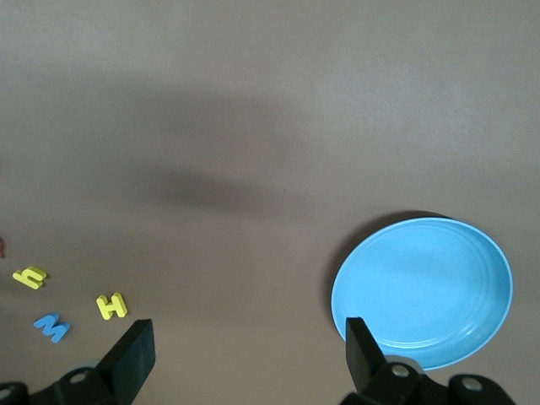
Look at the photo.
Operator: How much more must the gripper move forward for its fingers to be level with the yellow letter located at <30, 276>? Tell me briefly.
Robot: About 233 millimeters along the axis.
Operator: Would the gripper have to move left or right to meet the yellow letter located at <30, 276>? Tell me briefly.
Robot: Looks like left.
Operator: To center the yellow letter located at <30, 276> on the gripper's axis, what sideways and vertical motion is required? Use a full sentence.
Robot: It's 285 millimeters left and 57 millimeters down in the gripper's frame.
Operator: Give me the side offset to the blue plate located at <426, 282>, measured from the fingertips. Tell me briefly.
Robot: Close to 193 millimeters right.
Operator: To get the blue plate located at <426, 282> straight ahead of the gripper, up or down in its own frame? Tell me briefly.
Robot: It's down.
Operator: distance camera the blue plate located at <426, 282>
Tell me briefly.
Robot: Maybe 378 millimeters.
